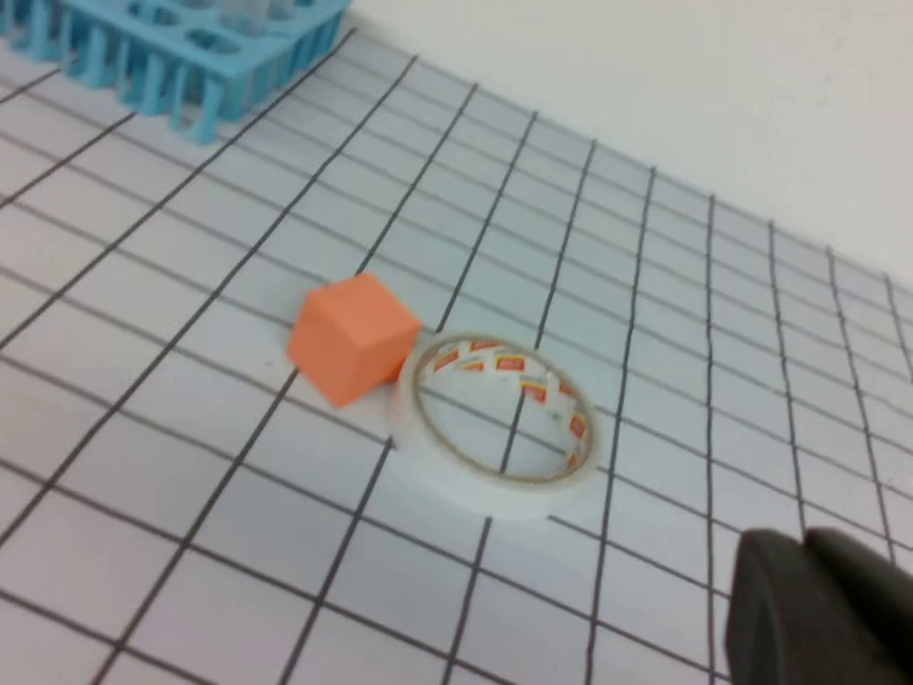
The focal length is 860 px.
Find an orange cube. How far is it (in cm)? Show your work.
Position in the image: (353, 338)
Opposite edges: (309, 380), (394, 295)
Apparent span = √((394 − 309)² + (380 − 295)²) = 120 px
Actual span ≈ 4.9 cm
Distance from the camera = focal length × actual span ÷ apparent span = 860 × 4.9 ÷ 120 = 35.1 cm
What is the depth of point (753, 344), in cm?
50.8
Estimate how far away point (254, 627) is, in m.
0.27
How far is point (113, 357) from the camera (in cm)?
32.8
